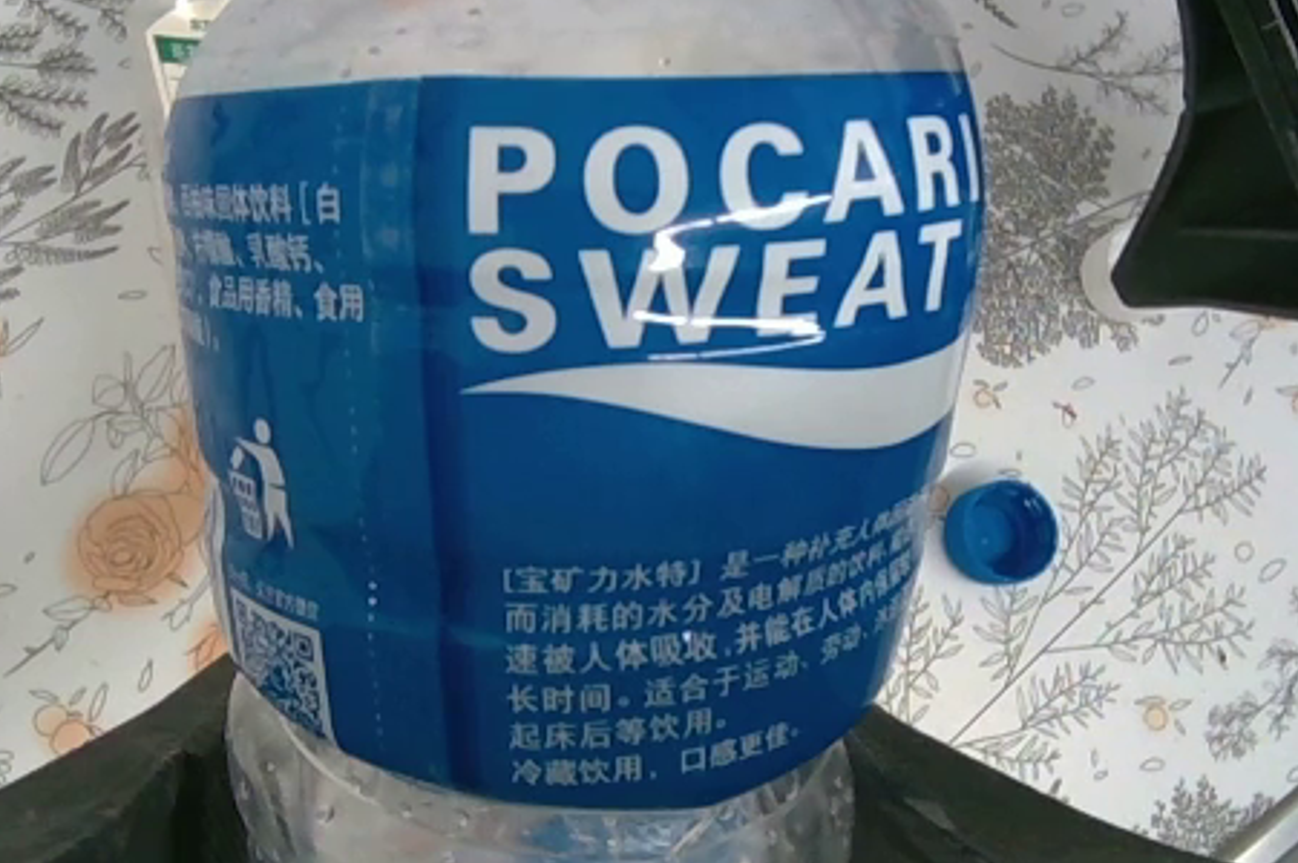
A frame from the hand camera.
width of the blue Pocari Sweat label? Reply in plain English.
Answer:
Maybe 53mm.
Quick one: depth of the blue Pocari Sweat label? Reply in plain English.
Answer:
It's roughly 67mm from the lens.
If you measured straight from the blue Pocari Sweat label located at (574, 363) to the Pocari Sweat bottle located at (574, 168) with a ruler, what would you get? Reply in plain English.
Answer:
Approximately 11mm.
